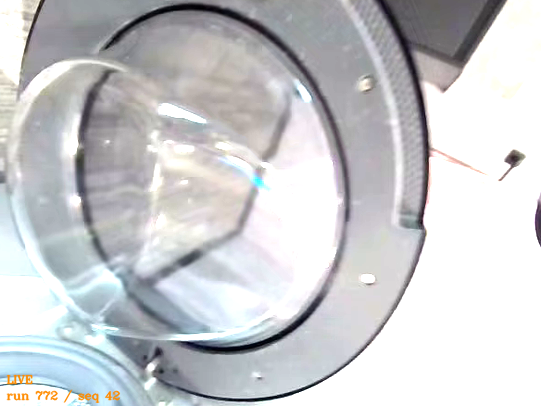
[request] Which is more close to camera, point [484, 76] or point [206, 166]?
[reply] point [206, 166]
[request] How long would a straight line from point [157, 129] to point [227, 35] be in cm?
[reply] 6.2 cm
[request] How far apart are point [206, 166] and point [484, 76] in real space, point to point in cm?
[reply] 99.5 cm
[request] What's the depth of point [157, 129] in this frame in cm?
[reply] 16.2 cm
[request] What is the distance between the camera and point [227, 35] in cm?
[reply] 14.6 cm
